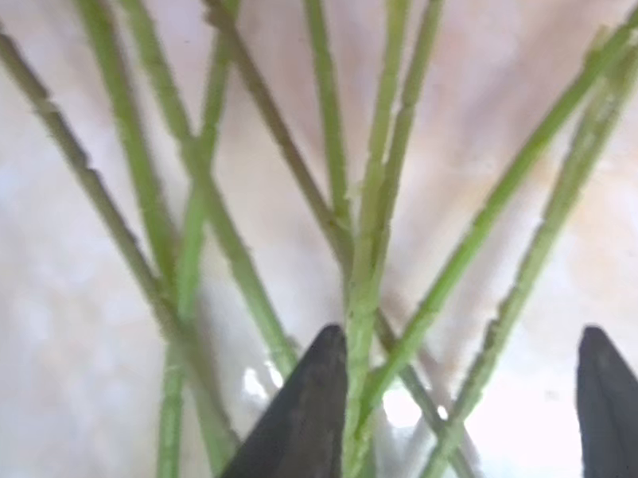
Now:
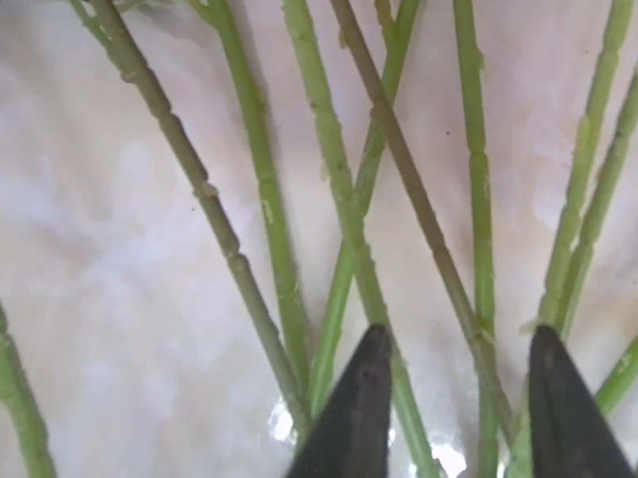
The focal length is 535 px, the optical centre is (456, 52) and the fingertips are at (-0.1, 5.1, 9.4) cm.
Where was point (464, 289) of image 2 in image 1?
[317, 184]
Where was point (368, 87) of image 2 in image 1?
out of view
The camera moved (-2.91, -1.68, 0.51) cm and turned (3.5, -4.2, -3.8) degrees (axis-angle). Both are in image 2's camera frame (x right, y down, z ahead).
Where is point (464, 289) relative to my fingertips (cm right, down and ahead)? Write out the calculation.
Same point in image 1: (317, 184)
Lens distortion: small
Without the rotation = (317, 184) rotated by (-3.5, 4.2, 3.8) degrees = (347, 208)
Shift in x = 347 - 464 = -117 px
Pixels from centre = 347 - 456 = -109 px
Depth = (focal length × move right - pixels from centre × move ahead) / shift = (535 × (-2.91) - (-109) × 0.51) / (-117) = (-1556.85 - (-55.59)) / (-117) = -1501.26 / (-117) = 12.8 cm
Right of the camera ≈ 0.2 cm
Down from the camera ≈ 5.3 cm
From the fingertips = (right, down, depth) - fingertips = (0.2, 5.3, 12.8) - (-0.1, 5.1, 9.4) = (0.3, 0.2, 3.4) cm
Between the fingers? no
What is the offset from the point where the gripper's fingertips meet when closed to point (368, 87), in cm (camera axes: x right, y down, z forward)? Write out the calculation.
Same point in image 1: out of view, so can't triangulate
Depth ≈ 12.7 cm
Right of the camera = (x - centre x) × depth / focal length = (368 - 456) × 12.7 / 535 = -2.1 cm
Down from the camera = (y - centre y) × depth / focal length = (87 - 52) × 12.7 / 535 = 0.8 cm
From the fingertips = (right, down, depth) - fingertips = (-2.1, 0.8, 12.7) - (-0.1, 5.1, 9.4) = (-2.0, -4.3, 3.3) cm
Between the fingers? no
